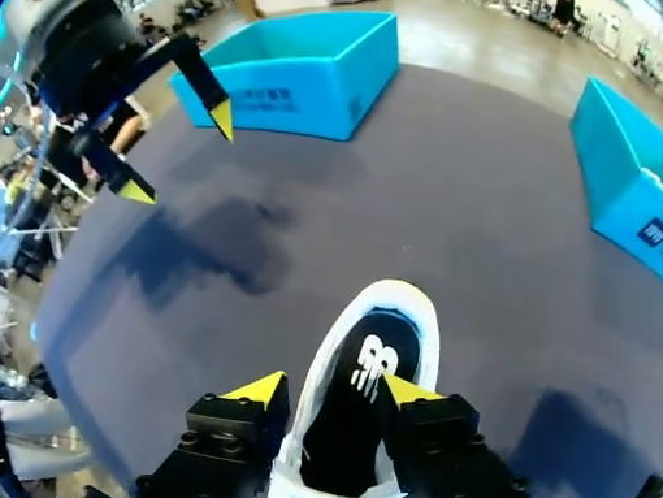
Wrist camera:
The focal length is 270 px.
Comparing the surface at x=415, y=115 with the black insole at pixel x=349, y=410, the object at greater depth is the surface at x=415, y=115.
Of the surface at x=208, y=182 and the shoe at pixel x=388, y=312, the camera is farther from the surface at x=208, y=182.
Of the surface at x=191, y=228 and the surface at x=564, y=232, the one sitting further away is the surface at x=191, y=228.
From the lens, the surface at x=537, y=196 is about 310 millimetres away.
